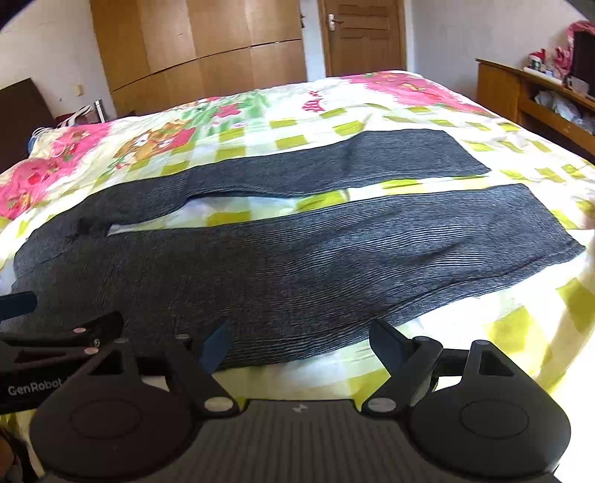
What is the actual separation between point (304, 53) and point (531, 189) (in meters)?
2.13

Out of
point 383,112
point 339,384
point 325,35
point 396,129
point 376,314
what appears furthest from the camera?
point 325,35

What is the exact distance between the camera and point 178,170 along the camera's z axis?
0.45m

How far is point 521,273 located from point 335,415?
0.802 feet

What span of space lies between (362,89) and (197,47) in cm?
168.3

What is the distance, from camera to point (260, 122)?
0.57 m

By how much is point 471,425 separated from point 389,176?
31.8 centimetres

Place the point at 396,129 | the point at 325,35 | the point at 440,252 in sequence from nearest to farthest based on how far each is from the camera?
the point at 440,252 < the point at 396,129 < the point at 325,35

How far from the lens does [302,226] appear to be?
288 mm

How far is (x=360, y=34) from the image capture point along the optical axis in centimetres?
201.6

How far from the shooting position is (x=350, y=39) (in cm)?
205.0

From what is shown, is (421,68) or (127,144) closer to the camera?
(127,144)

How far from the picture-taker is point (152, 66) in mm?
1578

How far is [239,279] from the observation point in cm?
24.7

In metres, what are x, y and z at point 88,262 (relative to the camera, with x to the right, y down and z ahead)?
(-0.270, 0.005, 0.280)

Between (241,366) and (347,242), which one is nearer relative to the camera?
(241,366)

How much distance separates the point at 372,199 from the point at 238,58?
6.913 feet

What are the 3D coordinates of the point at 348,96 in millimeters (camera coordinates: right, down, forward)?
(133, -442, 660)

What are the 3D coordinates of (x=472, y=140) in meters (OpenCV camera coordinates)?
(0.324, -0.221, 0.414)

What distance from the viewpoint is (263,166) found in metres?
0.39

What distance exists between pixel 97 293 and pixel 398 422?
0.31 metres

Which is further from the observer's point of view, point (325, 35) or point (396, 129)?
point (325, 35)

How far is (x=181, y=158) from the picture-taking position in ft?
1.60
